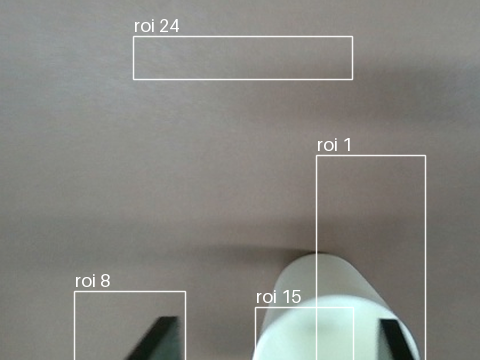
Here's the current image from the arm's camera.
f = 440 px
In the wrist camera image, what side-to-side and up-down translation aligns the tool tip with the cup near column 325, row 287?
0.8 in right, 0.4 in up
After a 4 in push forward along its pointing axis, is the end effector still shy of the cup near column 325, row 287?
Nope
